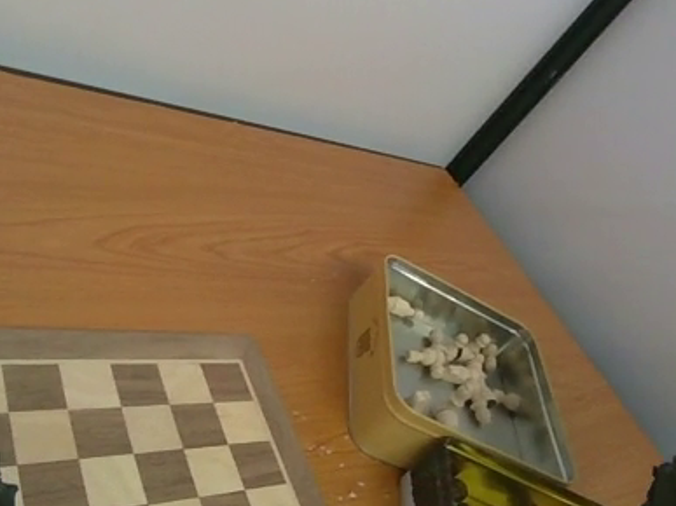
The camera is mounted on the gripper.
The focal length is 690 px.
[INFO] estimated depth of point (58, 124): 56.7 cm
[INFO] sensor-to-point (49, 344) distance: 38.6 cm
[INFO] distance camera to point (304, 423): 49.6 cm
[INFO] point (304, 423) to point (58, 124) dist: 32.1 cm
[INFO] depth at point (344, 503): 46.5 cm
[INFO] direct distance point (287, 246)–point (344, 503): 25.3 cm
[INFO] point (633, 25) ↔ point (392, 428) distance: 69.1 cm
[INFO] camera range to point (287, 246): 63.9 cm
